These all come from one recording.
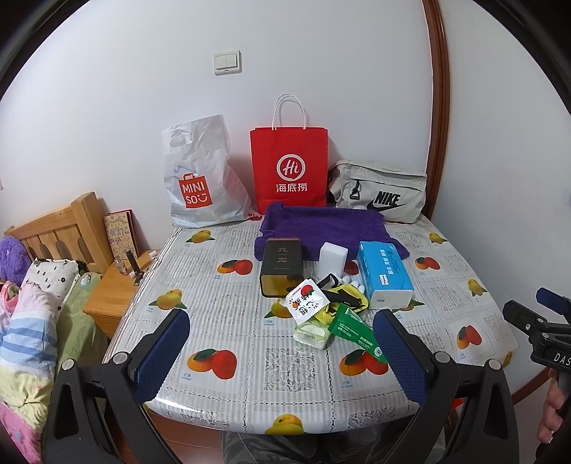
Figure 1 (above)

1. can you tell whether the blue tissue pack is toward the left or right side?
right
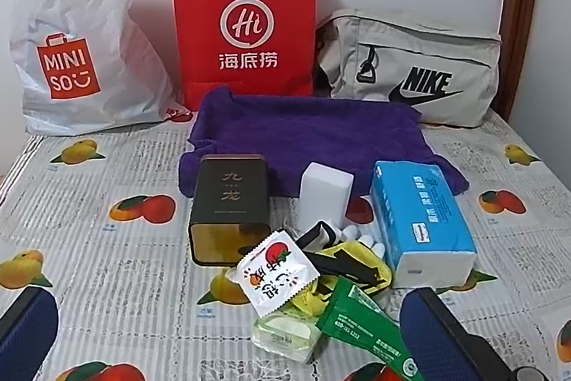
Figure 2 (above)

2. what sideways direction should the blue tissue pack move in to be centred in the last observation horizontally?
left
